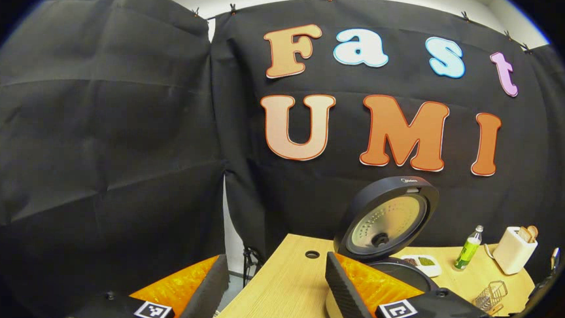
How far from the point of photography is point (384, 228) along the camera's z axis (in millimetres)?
390

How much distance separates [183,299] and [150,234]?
0.691 metres

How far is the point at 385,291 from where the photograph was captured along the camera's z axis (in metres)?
0.079

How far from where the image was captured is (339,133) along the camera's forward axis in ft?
2.596

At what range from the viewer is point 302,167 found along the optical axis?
88.7 centimetres

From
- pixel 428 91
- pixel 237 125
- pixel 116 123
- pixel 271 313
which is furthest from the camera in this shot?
pixel 237 125

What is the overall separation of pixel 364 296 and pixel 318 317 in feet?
1.558

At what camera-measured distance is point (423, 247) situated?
67.6 cm

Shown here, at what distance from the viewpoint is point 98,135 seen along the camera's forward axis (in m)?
0.424

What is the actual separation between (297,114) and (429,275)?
866 millimetres

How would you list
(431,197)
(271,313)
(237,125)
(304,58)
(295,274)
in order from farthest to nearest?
(237,125) → (304,58) → (295,274) → (271,313) → (431,197)

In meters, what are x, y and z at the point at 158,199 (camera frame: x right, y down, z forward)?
(-0.440, 0.161, 0.635)

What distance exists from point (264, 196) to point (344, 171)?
0.468 metres

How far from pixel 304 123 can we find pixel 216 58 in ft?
2.091

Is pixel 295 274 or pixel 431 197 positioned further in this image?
pixel 295 274

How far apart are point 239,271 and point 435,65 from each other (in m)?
1.732

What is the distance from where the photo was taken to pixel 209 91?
965 millimetres

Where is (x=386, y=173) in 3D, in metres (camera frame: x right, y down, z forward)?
(0.409, 0.061, 0.745)

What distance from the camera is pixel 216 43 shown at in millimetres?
947

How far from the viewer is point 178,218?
0.728 metres

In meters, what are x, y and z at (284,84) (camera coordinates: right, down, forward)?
(0.012, -0.363, 0.849)

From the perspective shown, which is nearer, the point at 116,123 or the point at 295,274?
the point at 116,123

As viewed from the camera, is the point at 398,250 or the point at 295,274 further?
the point at 295,274
